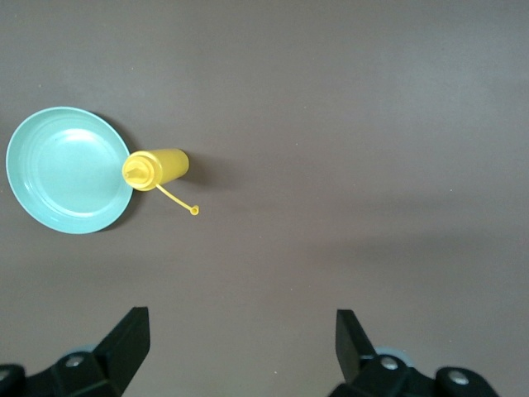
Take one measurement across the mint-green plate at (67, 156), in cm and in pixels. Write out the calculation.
Actual size ≈ 20.0 cm
Edges: (64, 106), (73, 233)
Size in pixels = √((73 - 64)² + (233 - 106)²) = 127 px
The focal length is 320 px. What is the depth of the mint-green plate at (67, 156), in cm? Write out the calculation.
Distance = focal length · actual size / size in pixels = 320 · 20.0 / 127 = 50.4 cm
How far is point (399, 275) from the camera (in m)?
0.553
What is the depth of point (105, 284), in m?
0.561
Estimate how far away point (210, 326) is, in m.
0.575
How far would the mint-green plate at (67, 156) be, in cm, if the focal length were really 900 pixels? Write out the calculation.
Distance = focal length · actual size / size in pixels = 900 · 20.0 / 127 = 141.7 cm
